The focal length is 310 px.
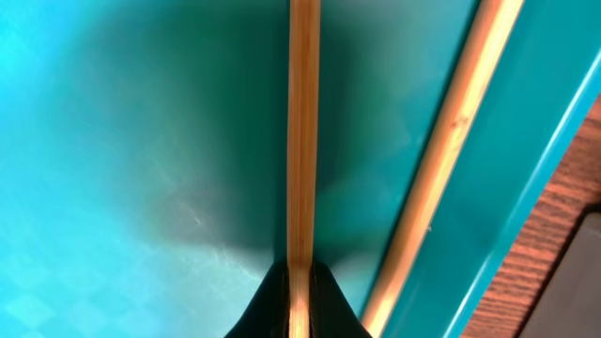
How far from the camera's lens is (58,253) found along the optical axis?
0.310 ft

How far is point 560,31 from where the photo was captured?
67 millimetres

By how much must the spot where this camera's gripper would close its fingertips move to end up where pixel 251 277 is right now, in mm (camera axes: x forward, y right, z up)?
(4, -15, -1)

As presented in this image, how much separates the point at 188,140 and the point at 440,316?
9.3 centimetres

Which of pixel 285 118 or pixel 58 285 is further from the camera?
pixel 58 285

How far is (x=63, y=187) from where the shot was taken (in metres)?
0.086

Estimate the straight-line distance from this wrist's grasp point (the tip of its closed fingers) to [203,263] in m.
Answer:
0.030

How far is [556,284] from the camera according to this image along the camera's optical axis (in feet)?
0.328

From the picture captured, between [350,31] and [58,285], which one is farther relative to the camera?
[58,285]

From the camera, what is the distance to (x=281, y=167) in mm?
83

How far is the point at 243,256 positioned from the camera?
0.096 m

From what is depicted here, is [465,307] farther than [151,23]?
Yes

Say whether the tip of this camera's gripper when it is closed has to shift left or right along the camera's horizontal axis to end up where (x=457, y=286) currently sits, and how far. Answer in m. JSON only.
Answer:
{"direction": "right", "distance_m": 0.047}

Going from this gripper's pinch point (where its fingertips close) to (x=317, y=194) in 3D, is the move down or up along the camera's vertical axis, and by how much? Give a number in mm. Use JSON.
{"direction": "up", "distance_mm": 27}

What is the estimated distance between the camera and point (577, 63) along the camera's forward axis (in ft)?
0.218

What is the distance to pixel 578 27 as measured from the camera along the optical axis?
0.066m

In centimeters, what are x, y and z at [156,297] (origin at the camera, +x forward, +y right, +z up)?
(10.2, -4.8, -4.3)

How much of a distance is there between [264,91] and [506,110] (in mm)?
60

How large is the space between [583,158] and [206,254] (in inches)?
4.52

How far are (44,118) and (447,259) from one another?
0.384 feet

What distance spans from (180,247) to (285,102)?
56 millimetres

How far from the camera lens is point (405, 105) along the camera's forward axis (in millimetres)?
78

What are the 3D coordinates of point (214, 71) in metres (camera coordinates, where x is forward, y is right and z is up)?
(0.074, -0.020, 0.023)

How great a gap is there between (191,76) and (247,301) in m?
0.074

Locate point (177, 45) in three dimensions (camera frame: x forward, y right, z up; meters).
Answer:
(0.072, -0.028, 0.029)
